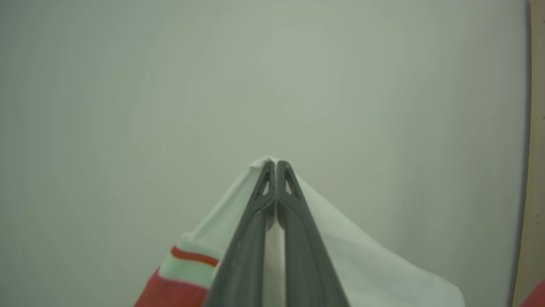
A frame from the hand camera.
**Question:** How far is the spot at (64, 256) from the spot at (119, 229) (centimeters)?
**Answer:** 8.5 cm

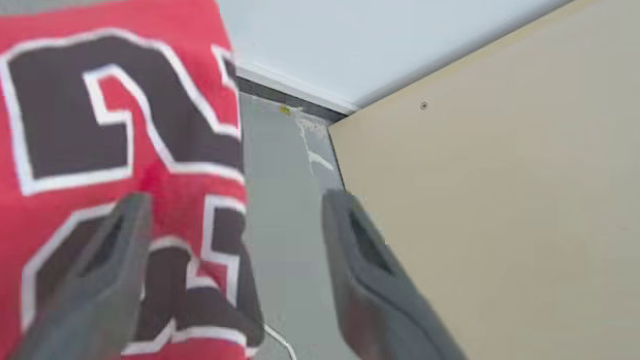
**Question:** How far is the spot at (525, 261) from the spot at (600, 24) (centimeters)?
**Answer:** 38.7 cm

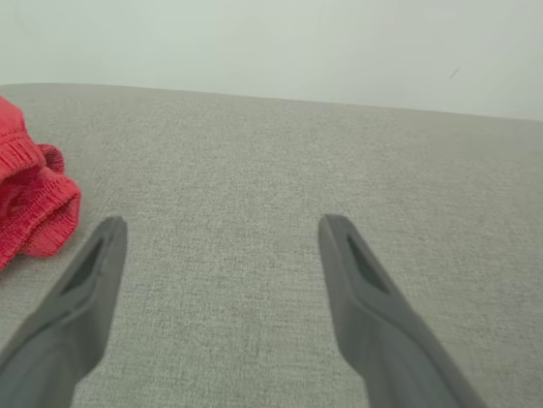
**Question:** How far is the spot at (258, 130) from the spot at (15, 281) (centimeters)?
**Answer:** 23.0 cm

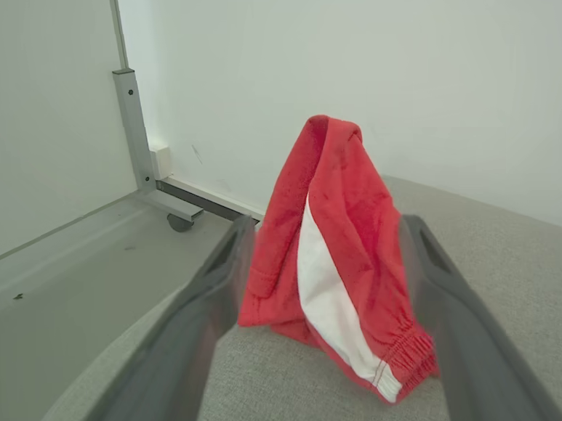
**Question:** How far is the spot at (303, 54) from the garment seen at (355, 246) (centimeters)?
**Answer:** 55.9 cm

